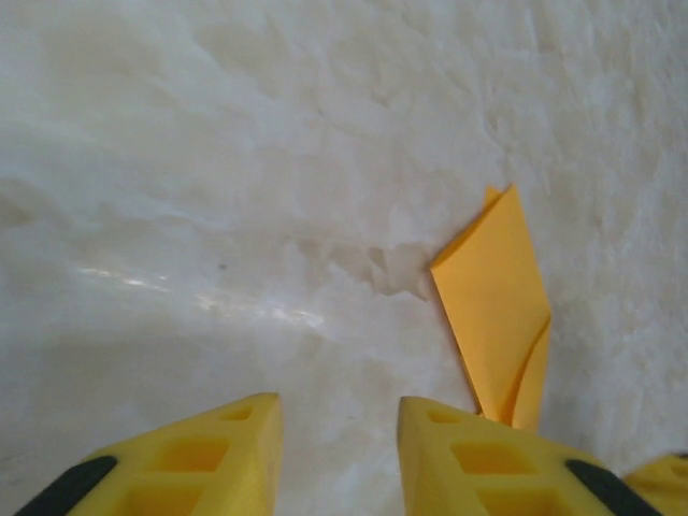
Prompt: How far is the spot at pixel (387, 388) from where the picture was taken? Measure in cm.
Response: 19.7 cm

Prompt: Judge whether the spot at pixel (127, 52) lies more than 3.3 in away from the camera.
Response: yes

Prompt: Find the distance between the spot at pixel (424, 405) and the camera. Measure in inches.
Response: 3.3 in

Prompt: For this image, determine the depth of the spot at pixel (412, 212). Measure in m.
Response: 0.203 m

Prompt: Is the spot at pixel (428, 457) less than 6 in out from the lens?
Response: yes

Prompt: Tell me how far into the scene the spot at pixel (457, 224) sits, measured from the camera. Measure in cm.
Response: 22.4 cm

